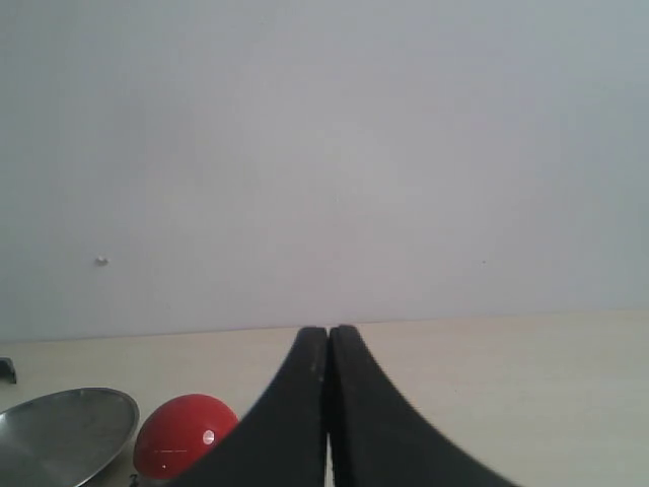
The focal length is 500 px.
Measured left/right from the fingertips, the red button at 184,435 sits 11.3cm to the left.
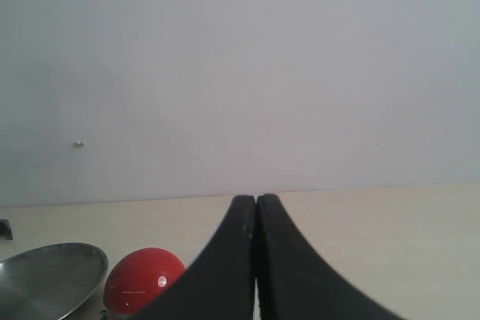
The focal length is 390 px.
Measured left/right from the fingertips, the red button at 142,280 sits 11.3cm to the left.
